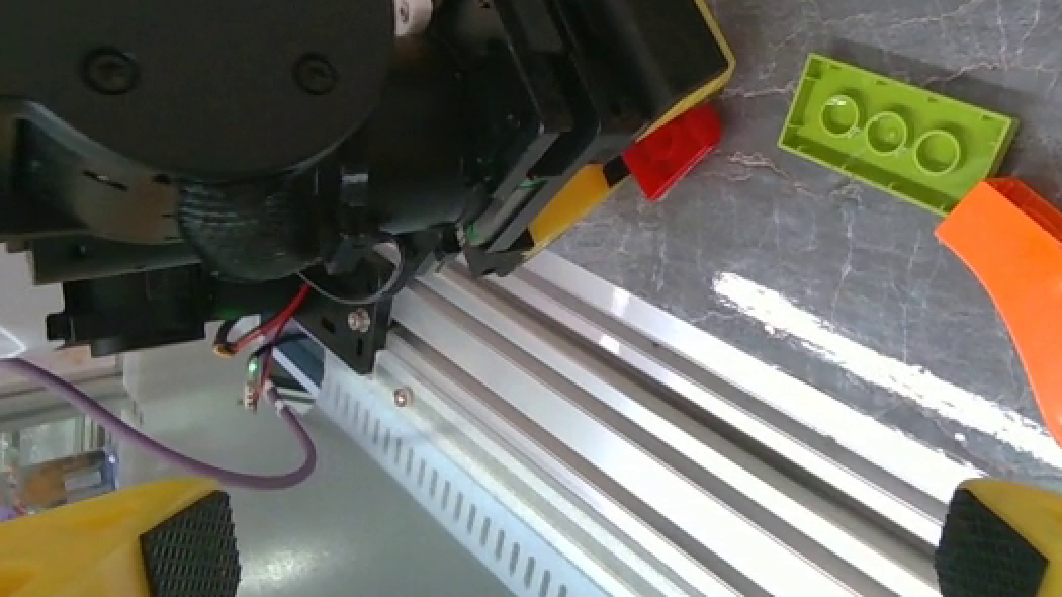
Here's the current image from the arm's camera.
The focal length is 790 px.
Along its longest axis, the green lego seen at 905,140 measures 64 mm.
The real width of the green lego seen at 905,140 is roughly 31 mm.
